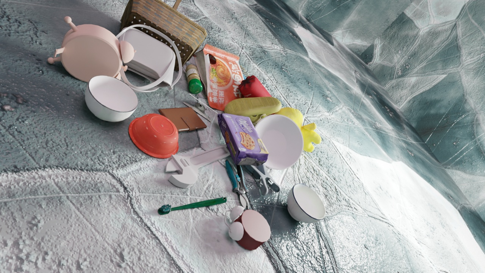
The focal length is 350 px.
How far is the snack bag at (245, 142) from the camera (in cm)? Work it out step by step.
Edges: (229, 113), (254, 165)
Real size: about 16.3 cm
Size in pixels = sqrt((254 - 229)^2 + (165 - 113)^2) = 58 px
Distance from the camera = focal length * real size / size in pixels = 350 * 16.3 / 58 = 98.4 cm
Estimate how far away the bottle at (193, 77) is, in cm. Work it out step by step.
Edges: (188, 64), (197, 94)
Real size: about 9.9 cm
Size in pixels = sqrt((197 - 188)^2 + (94 - 64)^2) = 31 px
Distance from the camera = focal length * real size / size in pixels = 350 * 9.9 / 31 = 111.8 cm
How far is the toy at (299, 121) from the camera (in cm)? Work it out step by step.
Edges: (282, 108), (313, 149)
Real size: about 17.7 cm
Size in pixels = sqrt((313 - 282)^2 + (149 - 108)^2) = 51 px
Distance from the camera = focal length * real size / size in pixels = 350 * 17.7 / 51 = 121.5 cm
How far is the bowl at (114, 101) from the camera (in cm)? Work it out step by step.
Edges: (84, 98), (137, 98)
Real size: about 11.9 cm
Size in pixels = 137 - 84 = 53 px
Distance from the camera = focal length * real size / size in pixels = 350 * 11.9 / 53 = 78.6 cm
